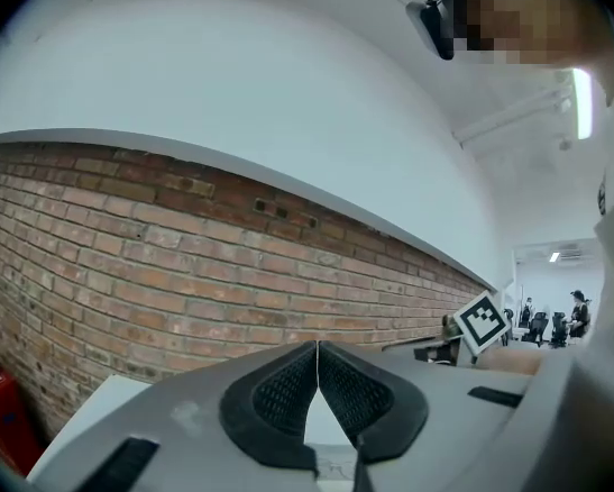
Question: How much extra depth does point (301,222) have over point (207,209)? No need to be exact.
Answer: around 12cm

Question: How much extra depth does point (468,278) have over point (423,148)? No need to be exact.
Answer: around 44cm

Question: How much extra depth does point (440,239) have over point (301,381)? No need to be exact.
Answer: around 68cm

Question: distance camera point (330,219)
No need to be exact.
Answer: around 65cm

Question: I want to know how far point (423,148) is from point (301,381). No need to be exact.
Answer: around 121cm

